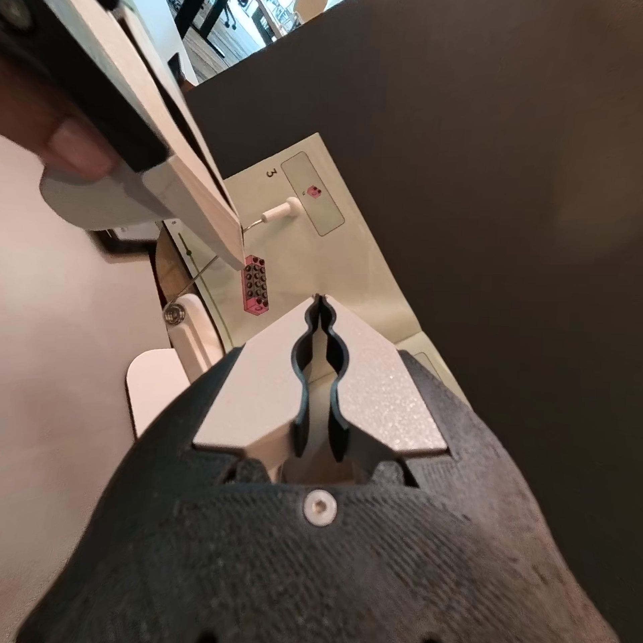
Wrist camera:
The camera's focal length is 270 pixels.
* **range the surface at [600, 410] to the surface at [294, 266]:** 165 millimetres
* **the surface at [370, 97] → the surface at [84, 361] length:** 286 millimetres
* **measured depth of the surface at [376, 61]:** 164 millimetres
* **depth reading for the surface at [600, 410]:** 126 millimetres
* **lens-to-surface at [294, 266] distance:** 153 millimetres
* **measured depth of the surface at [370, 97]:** 161 millimetres
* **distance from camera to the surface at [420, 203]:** 149 millimetres
